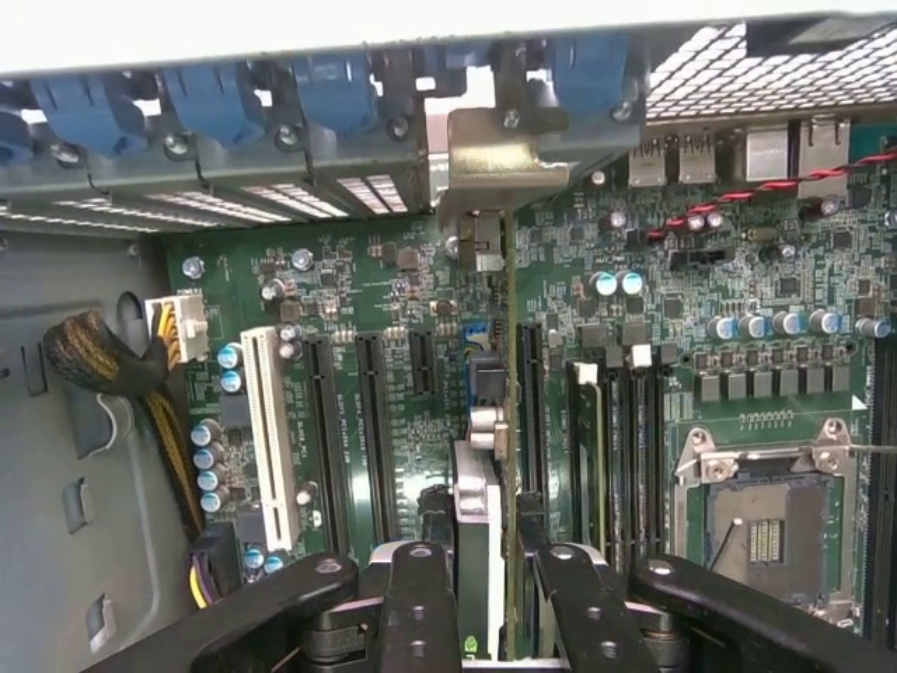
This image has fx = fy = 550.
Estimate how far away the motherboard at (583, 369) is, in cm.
22.0
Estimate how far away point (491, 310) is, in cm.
21.3
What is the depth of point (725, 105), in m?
0.161
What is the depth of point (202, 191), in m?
0.114
